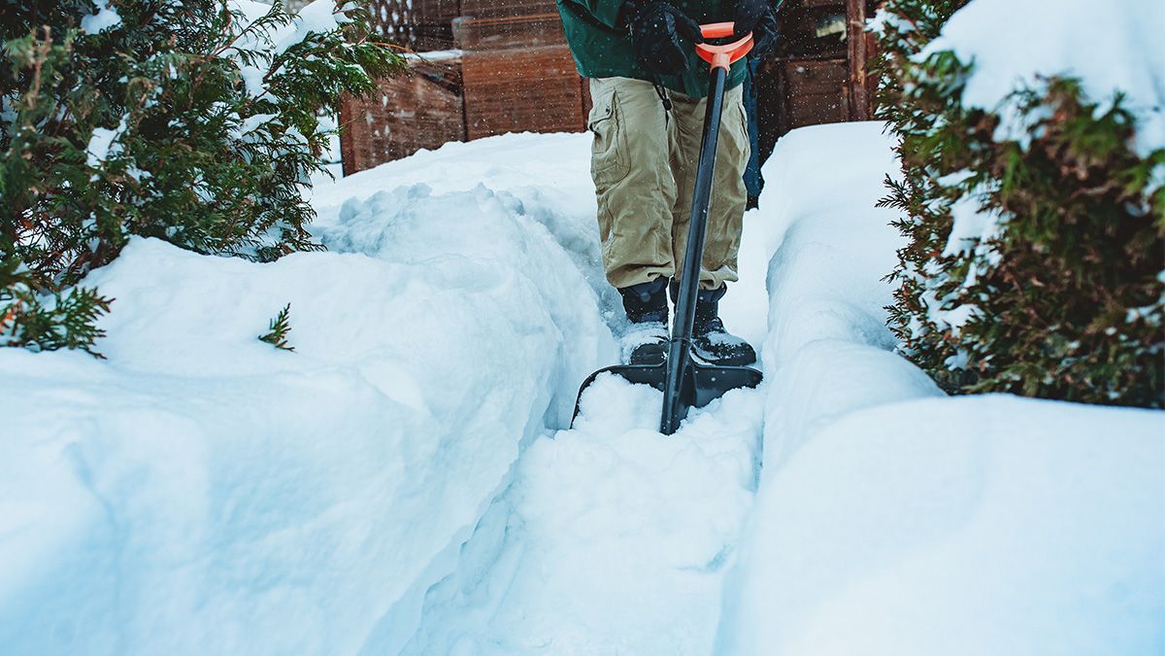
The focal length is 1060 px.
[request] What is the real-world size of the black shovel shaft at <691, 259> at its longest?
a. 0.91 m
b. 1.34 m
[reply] a
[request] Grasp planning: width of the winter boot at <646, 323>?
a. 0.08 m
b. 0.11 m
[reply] b
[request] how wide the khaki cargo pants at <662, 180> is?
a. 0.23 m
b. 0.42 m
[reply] b
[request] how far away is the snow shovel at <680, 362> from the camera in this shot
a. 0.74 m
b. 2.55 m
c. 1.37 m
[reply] b
